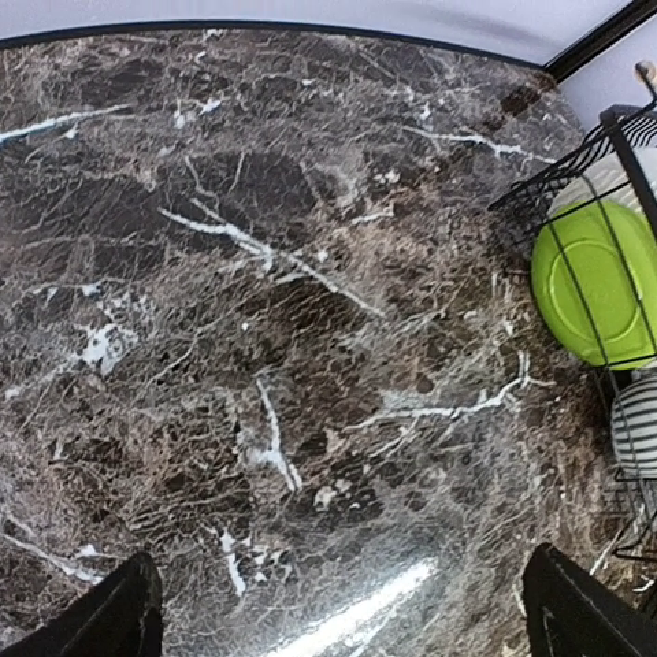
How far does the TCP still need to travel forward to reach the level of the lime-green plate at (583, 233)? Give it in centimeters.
About 28.1 cm.
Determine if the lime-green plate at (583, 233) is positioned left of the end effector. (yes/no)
No.
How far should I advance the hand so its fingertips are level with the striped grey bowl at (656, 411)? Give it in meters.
I'd say 0.219 m.
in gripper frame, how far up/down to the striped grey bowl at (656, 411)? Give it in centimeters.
Move the gripper 11.4 cm down.
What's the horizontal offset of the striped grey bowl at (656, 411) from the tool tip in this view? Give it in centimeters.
It comes to 27.6 cm to the right.
